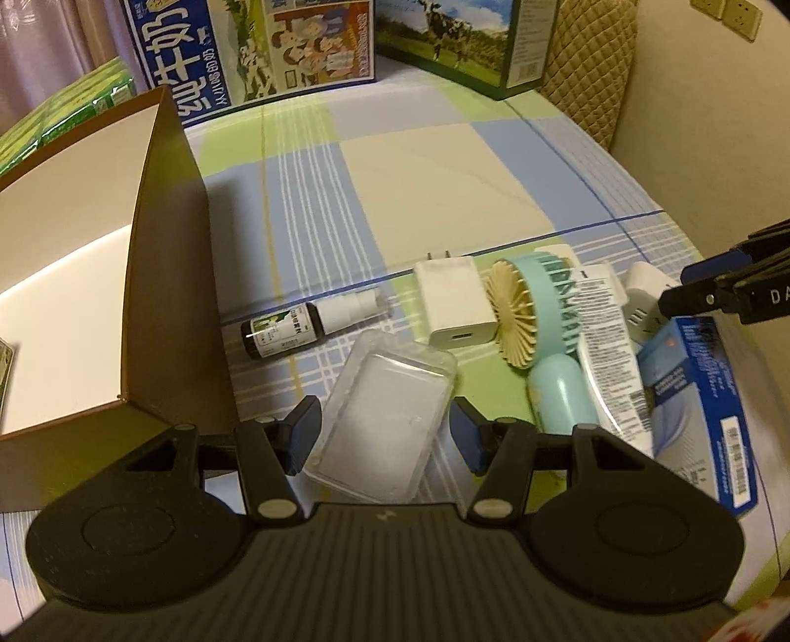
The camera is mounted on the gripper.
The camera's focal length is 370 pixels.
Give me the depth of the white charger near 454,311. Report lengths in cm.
About 21.0 cm
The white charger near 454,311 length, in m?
About 0.057 m
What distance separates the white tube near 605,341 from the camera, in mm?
About 190 mm
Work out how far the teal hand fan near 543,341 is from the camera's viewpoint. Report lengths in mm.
About 174 mm
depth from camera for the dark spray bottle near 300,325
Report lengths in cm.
About 21.1 cm
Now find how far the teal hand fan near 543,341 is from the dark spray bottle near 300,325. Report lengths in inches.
About 5.3 in
